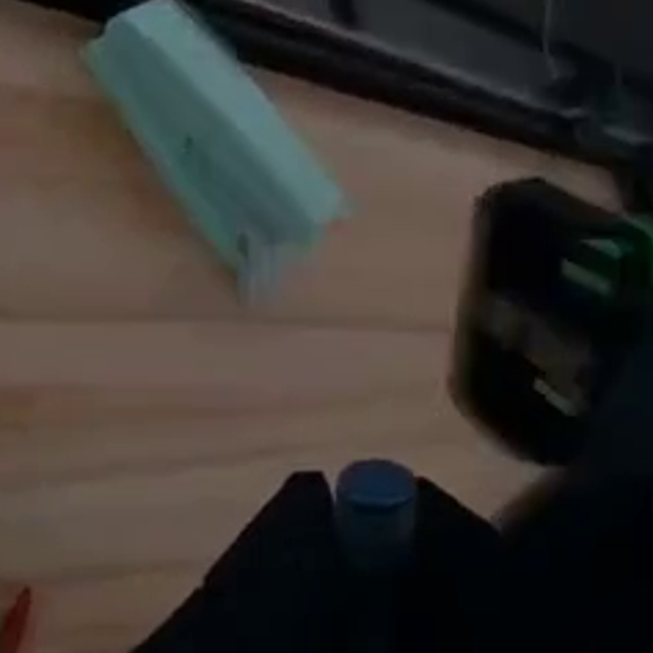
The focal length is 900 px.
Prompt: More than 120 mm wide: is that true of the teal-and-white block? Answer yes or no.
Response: No.

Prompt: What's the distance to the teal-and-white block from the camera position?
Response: 349 mm.

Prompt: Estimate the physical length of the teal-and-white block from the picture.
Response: 114 mm.

